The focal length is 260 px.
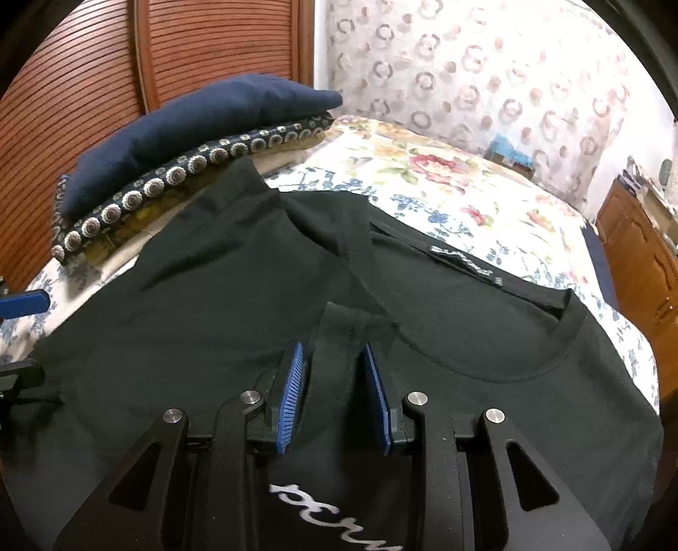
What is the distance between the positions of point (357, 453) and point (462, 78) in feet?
6.42

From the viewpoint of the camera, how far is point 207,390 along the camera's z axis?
4.20 inches

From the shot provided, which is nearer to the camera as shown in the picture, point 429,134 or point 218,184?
point 218,184

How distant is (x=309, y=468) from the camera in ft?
0.29

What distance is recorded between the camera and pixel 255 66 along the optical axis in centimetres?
70.5

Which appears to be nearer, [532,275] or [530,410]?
[530,410]

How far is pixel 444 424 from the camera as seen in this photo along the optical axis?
0.06 m

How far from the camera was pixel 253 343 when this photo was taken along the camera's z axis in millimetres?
124

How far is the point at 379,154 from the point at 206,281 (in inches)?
37.18

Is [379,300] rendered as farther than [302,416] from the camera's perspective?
Yes

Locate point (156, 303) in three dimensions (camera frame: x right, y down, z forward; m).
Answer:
(-0.109, 0.014, 0.136)

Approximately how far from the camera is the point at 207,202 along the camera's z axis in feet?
0.59

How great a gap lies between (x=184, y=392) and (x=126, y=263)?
135mm

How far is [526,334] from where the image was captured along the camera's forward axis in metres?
0.13

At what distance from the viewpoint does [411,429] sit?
0.07 metres

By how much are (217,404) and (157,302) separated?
0.257 ft

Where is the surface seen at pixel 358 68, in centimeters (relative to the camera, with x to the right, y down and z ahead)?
(19.9, -156.4, 145.8)
